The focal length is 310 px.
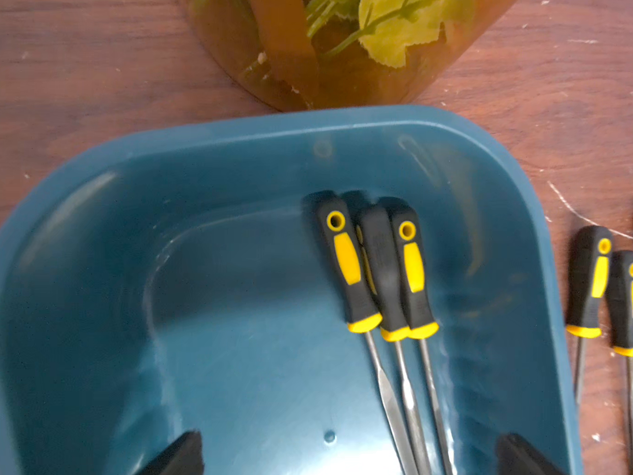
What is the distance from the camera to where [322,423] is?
0.489 ft

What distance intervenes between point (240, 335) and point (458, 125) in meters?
0.121

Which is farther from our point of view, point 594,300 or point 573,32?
point 573,32

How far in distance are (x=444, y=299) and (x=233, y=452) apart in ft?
0.406

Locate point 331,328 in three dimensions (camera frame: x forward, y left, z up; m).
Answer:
(0.152, -0.008, -0.043)

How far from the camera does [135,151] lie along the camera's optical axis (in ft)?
0.282

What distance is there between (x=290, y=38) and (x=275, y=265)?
0.297 ft

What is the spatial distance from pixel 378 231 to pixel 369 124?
5.7 centimetres

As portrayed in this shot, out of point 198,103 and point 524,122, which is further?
point 524,122

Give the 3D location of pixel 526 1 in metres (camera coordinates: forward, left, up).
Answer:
(0.184, -0.126, 0.131)

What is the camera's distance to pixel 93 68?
0.490ft

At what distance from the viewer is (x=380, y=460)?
0.152 m

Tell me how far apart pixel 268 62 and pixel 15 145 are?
0.108 metres

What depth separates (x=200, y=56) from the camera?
0.156 m

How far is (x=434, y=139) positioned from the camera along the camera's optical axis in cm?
10.4

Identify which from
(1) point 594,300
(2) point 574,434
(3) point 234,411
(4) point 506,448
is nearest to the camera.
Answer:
(4) point 506,448

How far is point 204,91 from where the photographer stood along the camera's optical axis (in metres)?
0.155

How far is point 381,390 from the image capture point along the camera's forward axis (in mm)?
151

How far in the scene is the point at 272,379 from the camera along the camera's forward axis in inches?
5.80

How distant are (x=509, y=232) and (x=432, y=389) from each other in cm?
8.7

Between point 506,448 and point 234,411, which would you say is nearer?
point 506,448

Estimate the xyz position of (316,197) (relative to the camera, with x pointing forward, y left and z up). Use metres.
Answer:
(0.150, -0.001, 0.017)

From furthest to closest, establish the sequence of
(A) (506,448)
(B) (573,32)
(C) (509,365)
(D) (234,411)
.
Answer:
(B) (573,32), (D) (234,411), (C) (509,365), (A) (506,448)
